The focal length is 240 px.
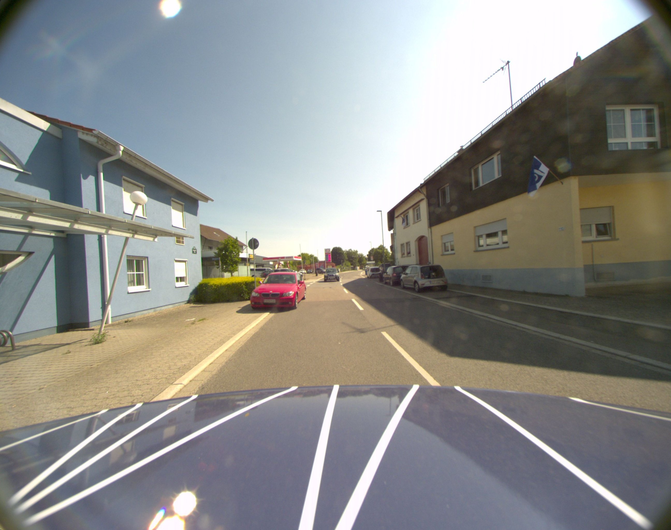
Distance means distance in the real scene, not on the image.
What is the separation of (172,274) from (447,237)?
15753mm

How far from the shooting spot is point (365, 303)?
10.9 m

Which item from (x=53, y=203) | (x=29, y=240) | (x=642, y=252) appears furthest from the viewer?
(x=642, y=252)

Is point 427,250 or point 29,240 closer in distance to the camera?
point 29,240

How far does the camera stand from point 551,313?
7022mm

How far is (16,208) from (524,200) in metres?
13.9

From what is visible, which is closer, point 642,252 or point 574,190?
point 574,190

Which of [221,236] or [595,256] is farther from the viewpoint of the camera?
[221,236]

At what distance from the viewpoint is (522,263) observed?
10.1 meters

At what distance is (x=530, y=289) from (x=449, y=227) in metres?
6.67

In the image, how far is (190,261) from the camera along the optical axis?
1189 cm

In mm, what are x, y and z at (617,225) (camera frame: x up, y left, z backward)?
(1698, -11212, -9407)

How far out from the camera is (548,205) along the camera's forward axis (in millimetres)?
8827

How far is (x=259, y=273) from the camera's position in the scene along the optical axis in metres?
40.9

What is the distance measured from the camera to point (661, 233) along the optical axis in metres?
9.27

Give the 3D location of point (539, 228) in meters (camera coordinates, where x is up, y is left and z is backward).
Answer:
(1.53, -7.92, -9.19)

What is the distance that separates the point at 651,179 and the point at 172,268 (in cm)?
1885

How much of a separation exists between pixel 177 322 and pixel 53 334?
109 inches

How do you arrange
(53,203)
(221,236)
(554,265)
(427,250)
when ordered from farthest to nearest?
(221,236), (427,250), (554,265), (53,203)

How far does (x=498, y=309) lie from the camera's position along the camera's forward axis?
7.87m

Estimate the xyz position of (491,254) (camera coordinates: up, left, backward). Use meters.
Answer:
(0.67, -7.71, -11.71)

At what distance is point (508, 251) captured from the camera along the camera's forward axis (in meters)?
10.7

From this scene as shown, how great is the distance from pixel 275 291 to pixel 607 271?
43.3 feet
